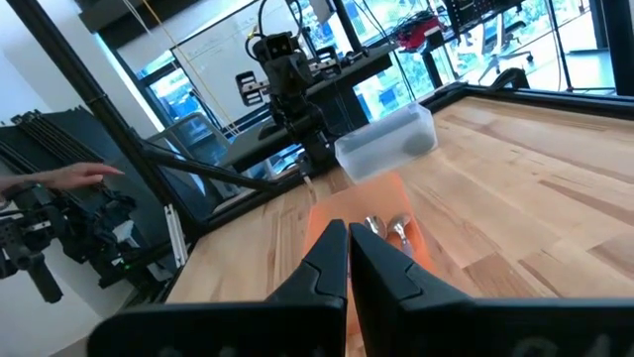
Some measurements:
Tell me how far it is between point (529, 111) and point (39, 123).
[a] 18.8 feet
[b] 3.7 feet
[c] 6.4 feet
[d] 10.9 feet
-> d
what depth is point (259, 119) at
[a] 11.1 feet
[b] 23.5 feet
-> a
What's the distance from my viewpoint to point (545, 66)?
[a] 16.4 feet
[b] 9.7 feet
[c] 5.7 feet
-> b
Determine the distance from point (545, 66) to point (208, 22).
[a] 5.3 feet
[b] 11.0 feet
[c] 7.6 feet
[d] 15.9 feet
-> b
Can you tell me whether point (301, 102) or point (529, 111) is closer to the camera?
[a] point (301, 102)
[b] point (529, 111)
-> b
distance camera point (503, 129)
[a] 1.0 feet
[b] 5.2 feet
[c] 3.0 feet
[d] 1.7 feet
-> d
is point (208, 22) nearer to camera compared to point (39, 123)
[a] No
[b] Yes
-> a
